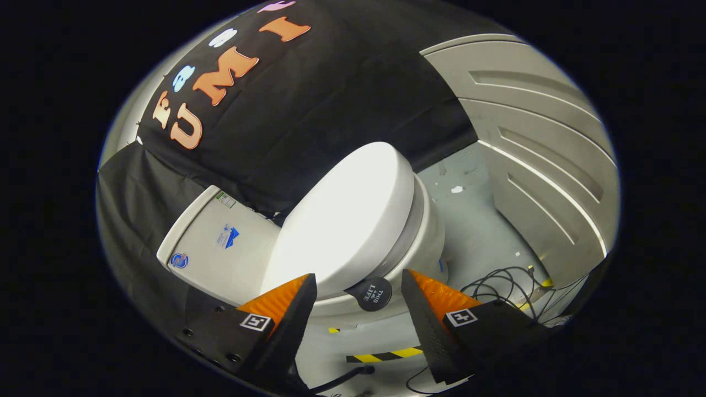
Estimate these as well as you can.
depth from camera for the cistern at (x=220, y=247)
A rough figure will do.

39 centimeters

Say which is more distant from the camera: the spot at pixel (x=291, y=156) or the spot at pixel (x=301, y=85).

the spot at pixel (x=291, y=156)

Checking: how far is the cistern at (x=220, y=247) from the spot at pixel (x=366, y=294)? A rough figure will do.

47 centimeters

For this image, determine the depth of the spot at pixel (x=239, y=196). A rough figure will do.

128 centimeters

Need depth of the spot at pixel (x=366, y=294) from the camera. A rough figure will do.

16 centimeters

Distance of the spot at pixel (x=238, y=131) from the lens? A rough figure will do.

88 centimeters

